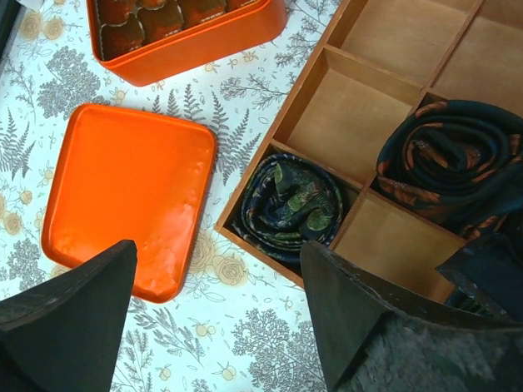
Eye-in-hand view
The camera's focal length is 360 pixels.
In this image, the orange compartment box near 249,25 sits on the gripper's right.
The gap between the jaw tips and the orange lid near 136,156 is about 10.4 inches.
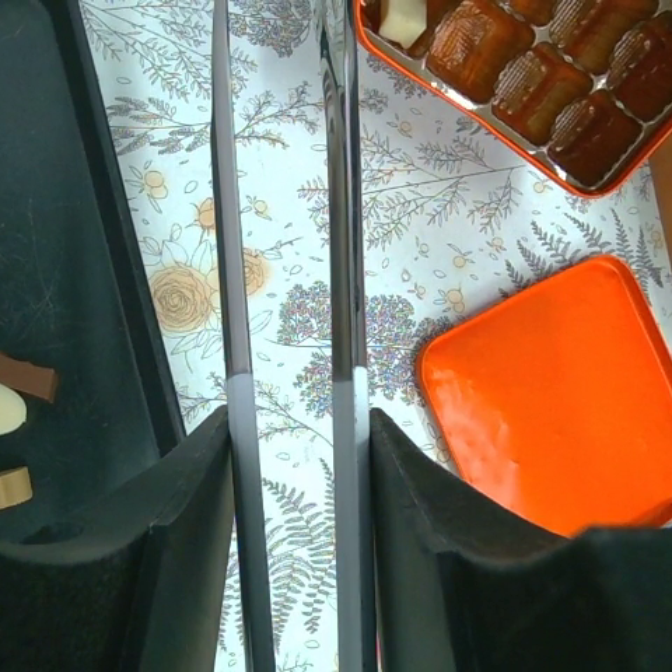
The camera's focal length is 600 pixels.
In this image, the orange compartment box near 577,76 sits on the gripper's right.
The gap between the jaw tips and the orange lid near 553,384 is about 12.1 inches.
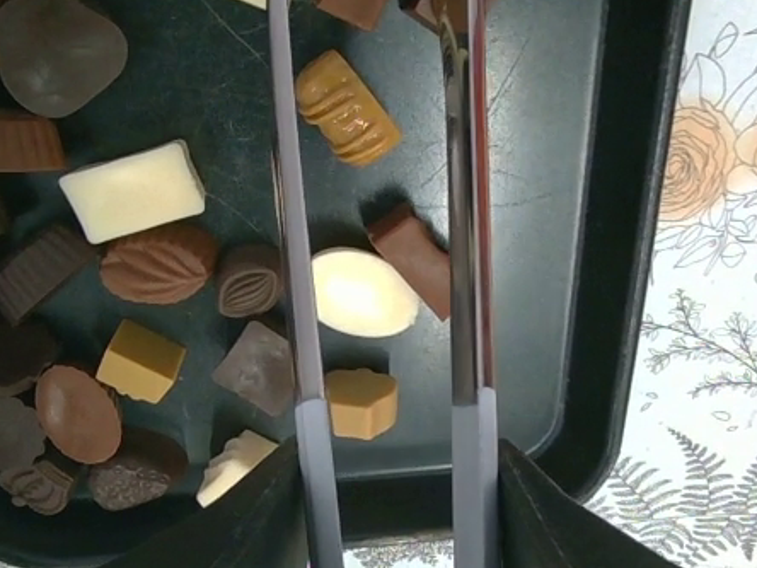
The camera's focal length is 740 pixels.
In this image, the black tray near 587,14 sits on the gripper's right.
The gap between the jaw tips and the long metal tweezers near 311,405 is about 1.2 inches.
